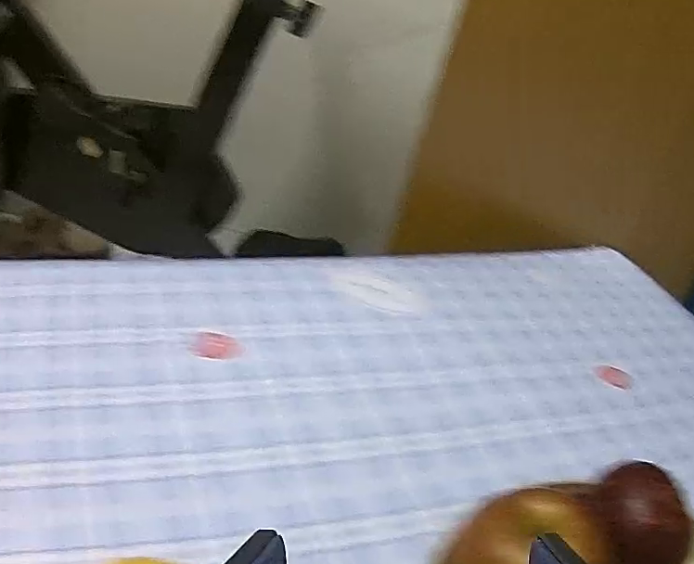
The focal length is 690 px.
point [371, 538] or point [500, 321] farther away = point [500, 321]
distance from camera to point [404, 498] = 12.4 inches
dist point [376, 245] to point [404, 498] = 42.4 inches
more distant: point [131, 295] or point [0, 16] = point [0, 16]
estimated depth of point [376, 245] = 54.2 inches
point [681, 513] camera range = 10.3 inches
